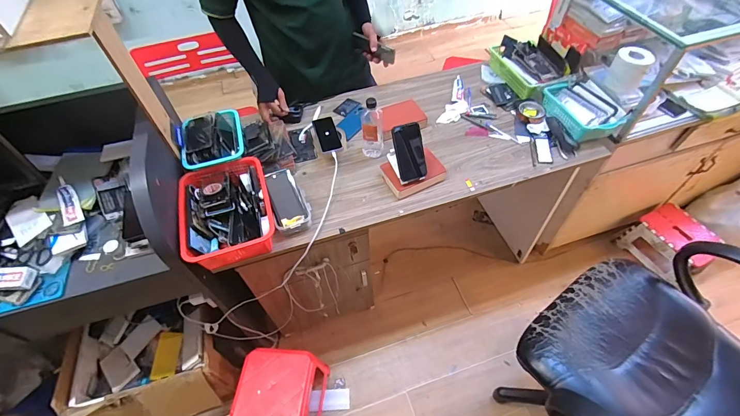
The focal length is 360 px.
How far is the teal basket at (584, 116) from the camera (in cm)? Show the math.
Edges: (543, 88), (617, 131)
Real size parallel to the image plane ≈ 26.9 cm
Size in the image = sqrt((617 - 543)^2 + (131 - 88)^2) = 86 px
Distance from the camera = focal length * real size / size in the image = 360 * 26.9 / 86 = 112.6 cm
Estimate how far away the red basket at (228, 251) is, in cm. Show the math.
Edges: (226, 162), (226, 266)
Real size parallel to the image plane ≈ 27.4 cm
Size in the image = 266 - 162 = 104 px
Distance from the camera = focal length * real size / size in the image = 360 * 27.4 / 104 = 94.8 cm
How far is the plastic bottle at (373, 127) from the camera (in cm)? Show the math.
Edges: (370, 97), (373, 158)
Real size parallel to the image plane ≈ 17.8 cm
Size in the image = sqrt((373 - 370)^2 + (158 - 97)^2) = 61 px
Distance from the camera = focal length * real size / size in the image = 360 * 17.8 / 61 = 105.0 cm
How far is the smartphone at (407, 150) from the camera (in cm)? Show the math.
Edges: (404, 124), (414, 181)
Real size parallel to the image plane ≈ 15.5 cm
Size in the image = sqrt((414 - 404)^2 + (181 - 124)^2) = 58 px
Distance from the camera = focal length * real size / size in the image = 360 * 15.5 / 58 = 96.2 cm
